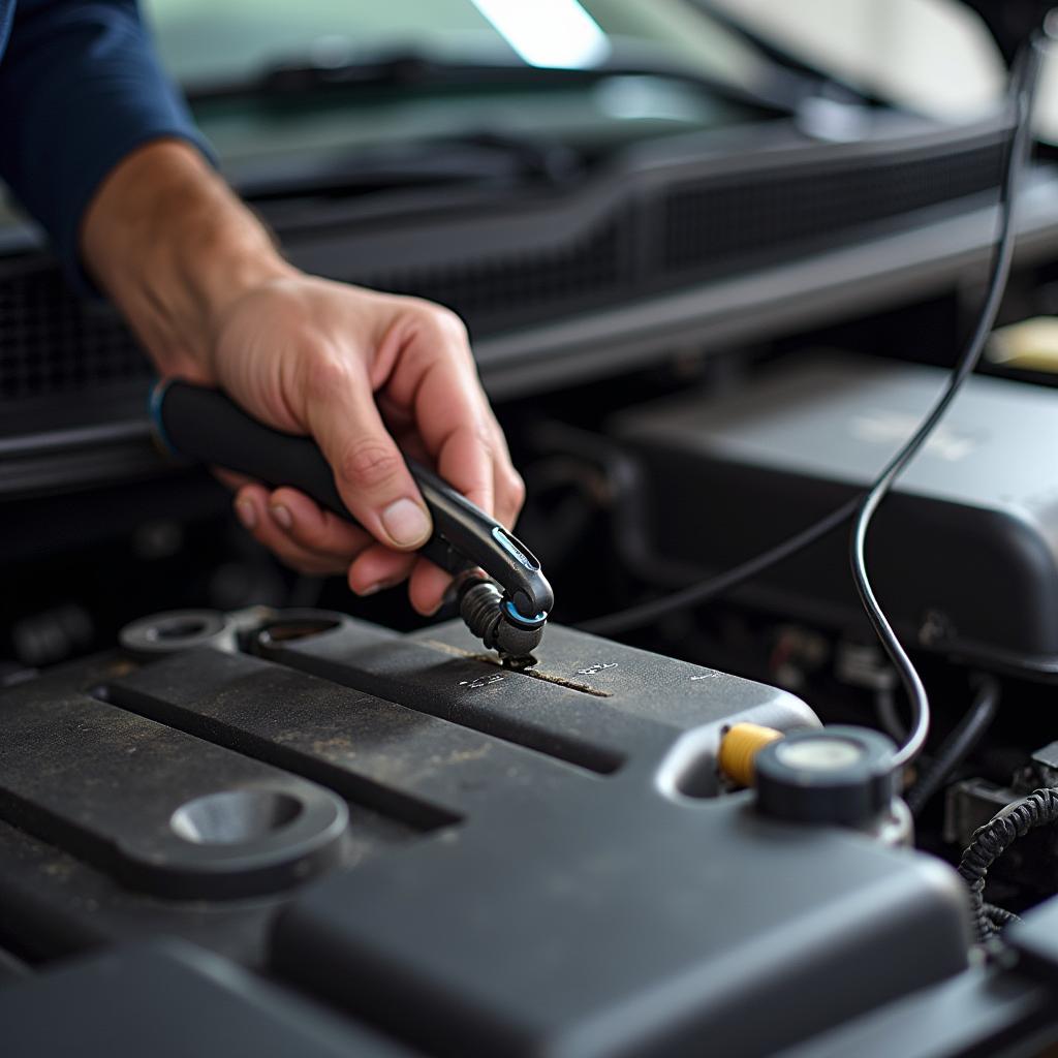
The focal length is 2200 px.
the spot at pixel [486, 39] further than 3 m from cam
Nope.
Give me the range from the camera to the black plastic grille near [813, 205]. (Unit: meters)
1.60
Nearer to camera: the yellow cap near [744, 750], or the spot at pixel [376, 235]?
yellow cap near [744, 750]
What's the camera-distance offset of the spot at pixel [986, 152] beyond the spot at pixel [1009, 734] (meters)?
0.57
